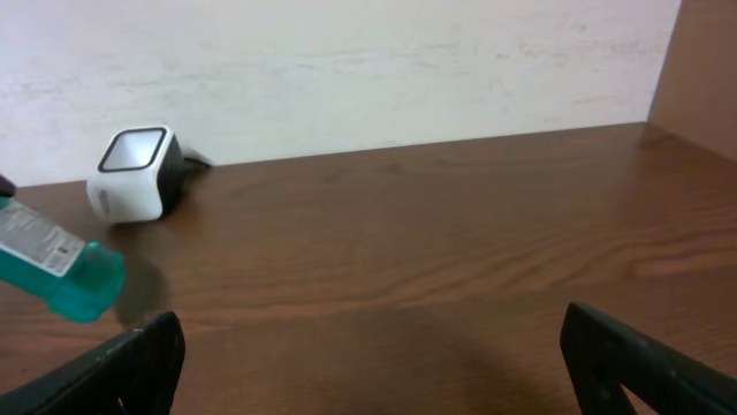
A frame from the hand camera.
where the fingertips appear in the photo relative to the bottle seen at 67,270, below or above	below
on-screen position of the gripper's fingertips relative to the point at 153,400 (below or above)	above
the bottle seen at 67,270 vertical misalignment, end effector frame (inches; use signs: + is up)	-3.0
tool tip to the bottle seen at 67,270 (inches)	10.3
